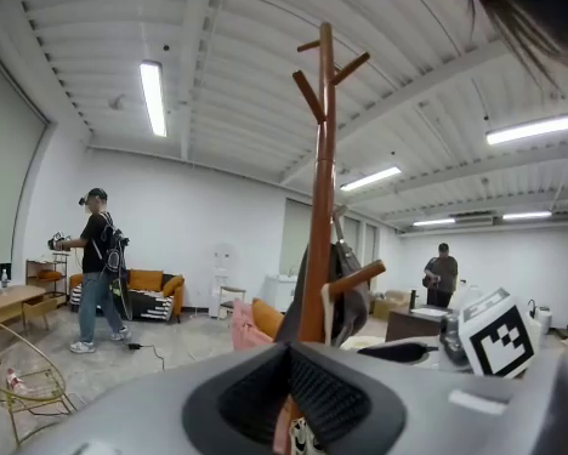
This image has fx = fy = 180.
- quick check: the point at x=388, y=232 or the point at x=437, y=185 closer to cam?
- the point at x=437, y=185
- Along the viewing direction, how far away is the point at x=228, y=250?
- 3.13 m
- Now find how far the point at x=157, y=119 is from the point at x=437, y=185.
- 4.60 m
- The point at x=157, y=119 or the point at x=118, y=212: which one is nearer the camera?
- the point at x=157, y=119
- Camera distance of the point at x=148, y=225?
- 2.71 m
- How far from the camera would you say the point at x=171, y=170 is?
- 3.03 m
